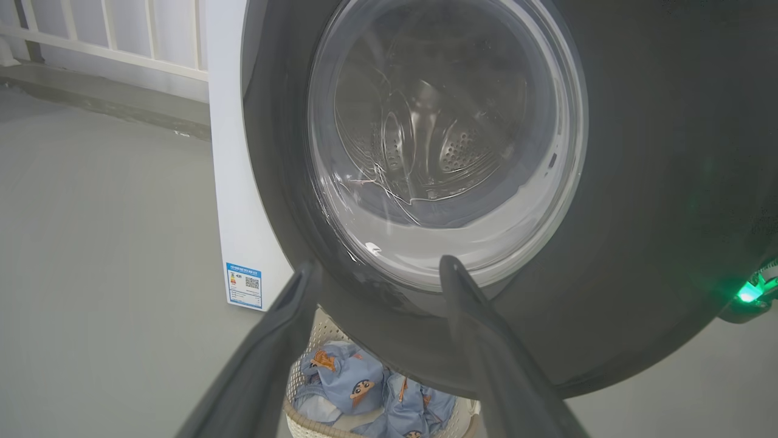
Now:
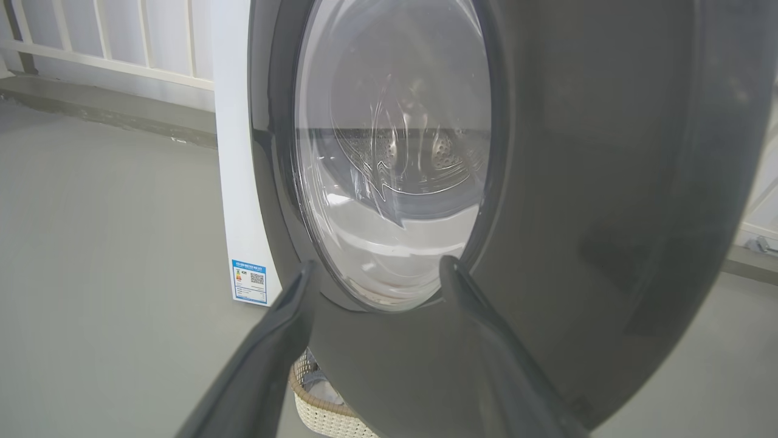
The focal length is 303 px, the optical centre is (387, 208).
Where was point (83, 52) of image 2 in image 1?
[88, 41]
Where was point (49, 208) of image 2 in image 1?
[45, 200]
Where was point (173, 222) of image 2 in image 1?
[170, 218]
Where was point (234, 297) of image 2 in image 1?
[229, 300]
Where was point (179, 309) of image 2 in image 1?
[170, 310]
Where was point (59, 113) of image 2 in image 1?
[64, 103]
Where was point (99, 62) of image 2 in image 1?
[104, 52]
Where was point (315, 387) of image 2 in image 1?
[307, 403]
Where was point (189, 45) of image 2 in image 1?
[195, 37]
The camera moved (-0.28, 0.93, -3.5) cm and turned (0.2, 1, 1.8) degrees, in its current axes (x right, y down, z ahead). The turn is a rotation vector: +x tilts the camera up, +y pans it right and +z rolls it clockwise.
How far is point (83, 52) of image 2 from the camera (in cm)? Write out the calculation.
Same point in image 1: (88, 41)
Lens distortion: too large to triangulate
Depth ≈ 118.1 cm
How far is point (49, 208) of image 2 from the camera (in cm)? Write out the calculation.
Same point in image 1: (45, 200)
Lens distortion: too large to triangulate
Depth ≈ 76.3 cm
